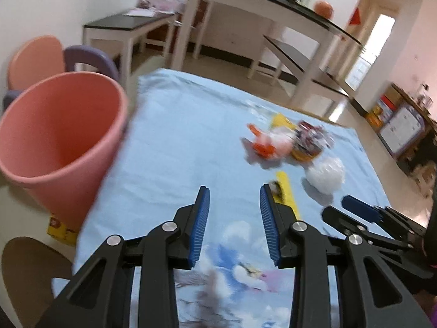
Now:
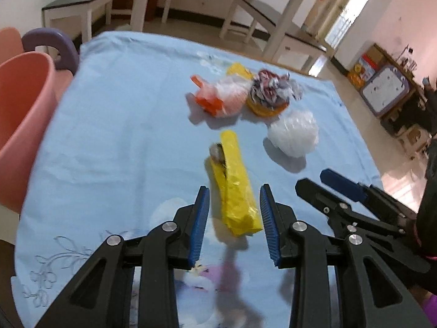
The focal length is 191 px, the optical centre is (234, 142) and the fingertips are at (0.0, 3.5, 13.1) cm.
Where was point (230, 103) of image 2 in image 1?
[280, 149]
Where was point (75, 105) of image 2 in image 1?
[147, 134]
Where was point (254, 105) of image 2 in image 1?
[296, 151]
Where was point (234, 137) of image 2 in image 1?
[286, 177]
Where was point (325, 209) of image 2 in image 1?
[346, 231]
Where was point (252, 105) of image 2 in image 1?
[294, 151]
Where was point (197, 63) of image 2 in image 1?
[247, 111]
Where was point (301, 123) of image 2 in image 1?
[333, 167]
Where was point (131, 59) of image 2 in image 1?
[191, 99]
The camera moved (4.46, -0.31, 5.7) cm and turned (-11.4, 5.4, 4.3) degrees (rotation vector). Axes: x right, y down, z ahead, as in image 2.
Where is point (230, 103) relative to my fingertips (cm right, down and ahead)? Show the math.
In image 1: (280, 149)
Lens distortion: small
With the camera's turn undone = (280, 149) rotated by (11.4, -5.4, -4.3) degrees = (261, 108)
Shift in x = 261 − 230 = 31 px
Pixels from centre = 261 − 234 = 27 px
Depth = (focal length × move right − pixels from centre × move ahead) ÷ shift = (191 × 4.46 − 27 × 5.7) ÷ 31 = (851.86 − 153.9) ÷ 31 = 697.96 ÷ 31 = 22.5 cm
Right of the camera = (x − centre x) × depth ÷ focal length = (230 − 234) × 22.5 ÷ 191 = -0.5 cm
Down from the camera = (y − centre y) × depth ÷ focal length = (103 − 142) × 22.5 ÷ 191 = -4.6 cm
Offset = (right, down, depth) − fingertips = (-0.5, -4.6, 22.5) − (0.0, 3.5, 13.1) = (-0.5, -8.1, 9.4) cm
Is that point where the fingertips would close? no
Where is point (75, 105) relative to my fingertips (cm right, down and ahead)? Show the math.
In image 1: (147, 134)
Lens distortion: too large to triangulate
Depth ≈ 16.1 cm
Right of the camera ≈ -18.5 cm
Down from the camera ≈ -4.2 cm
Offset = (right, down, depth) − fingertips = (-18.5, -4.2, 16.1) − (0.0, 3.5, 13.1) = (-18.5, -7.7, 3.0) cm
Is that point where the fingertips would close? no
